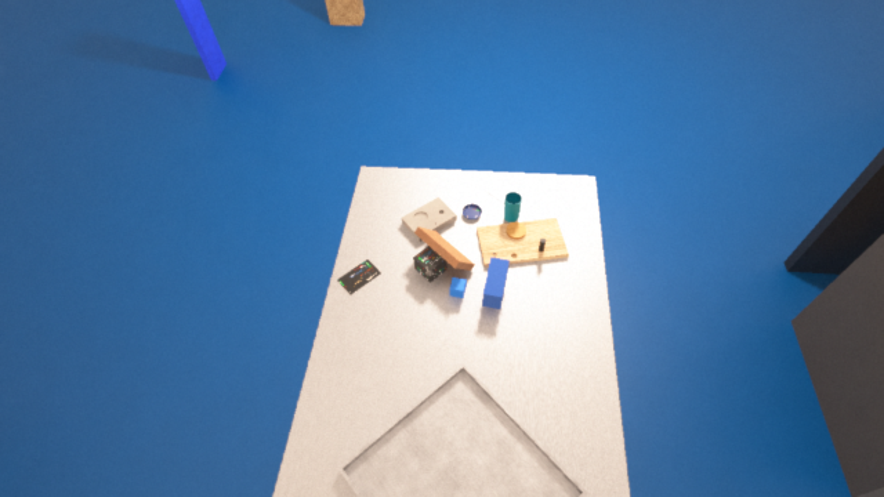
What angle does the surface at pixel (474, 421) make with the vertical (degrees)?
90 degrees

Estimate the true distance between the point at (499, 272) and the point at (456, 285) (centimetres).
9.5 cm

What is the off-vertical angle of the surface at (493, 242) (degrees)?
90 degrees

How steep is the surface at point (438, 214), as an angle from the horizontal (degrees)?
1 degree

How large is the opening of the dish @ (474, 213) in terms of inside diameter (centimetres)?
4.8 cm

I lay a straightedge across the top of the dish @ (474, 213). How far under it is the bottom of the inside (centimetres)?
0.8 cm

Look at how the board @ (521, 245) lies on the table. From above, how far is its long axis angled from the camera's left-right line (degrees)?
7 degrees

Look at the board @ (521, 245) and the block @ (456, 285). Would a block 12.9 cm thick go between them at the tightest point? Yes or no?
no

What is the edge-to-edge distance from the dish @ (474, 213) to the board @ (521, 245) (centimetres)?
2.5 cm

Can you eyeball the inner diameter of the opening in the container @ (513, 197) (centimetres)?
3.9 cm

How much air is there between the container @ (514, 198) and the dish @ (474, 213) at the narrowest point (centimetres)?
5.0 cm

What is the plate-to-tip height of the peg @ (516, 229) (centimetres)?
0.7 cm

